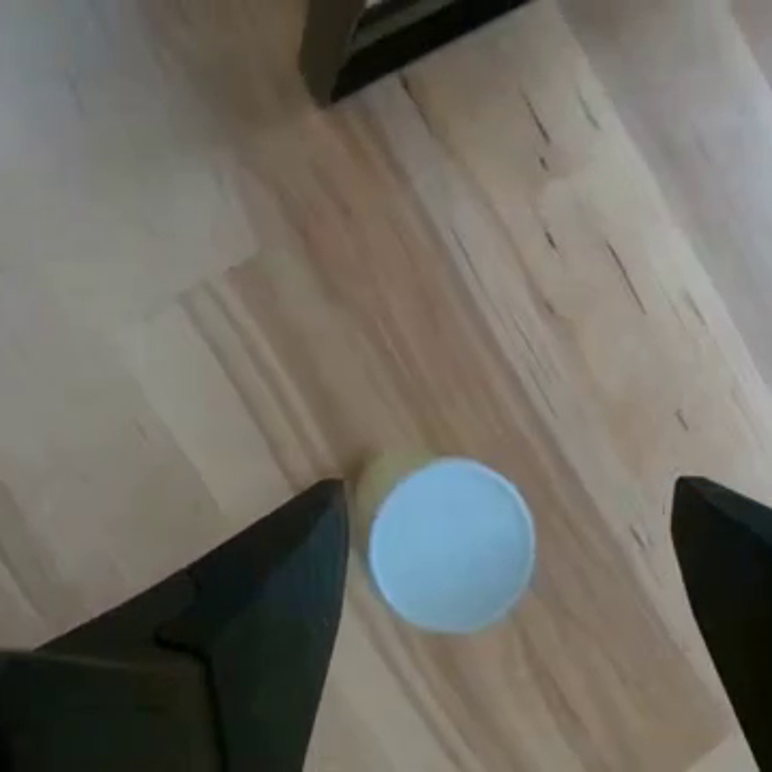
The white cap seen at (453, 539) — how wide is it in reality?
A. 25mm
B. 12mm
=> A. 25mm
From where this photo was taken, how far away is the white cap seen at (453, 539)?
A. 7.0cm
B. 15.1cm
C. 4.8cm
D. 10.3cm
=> D. 10.3cm
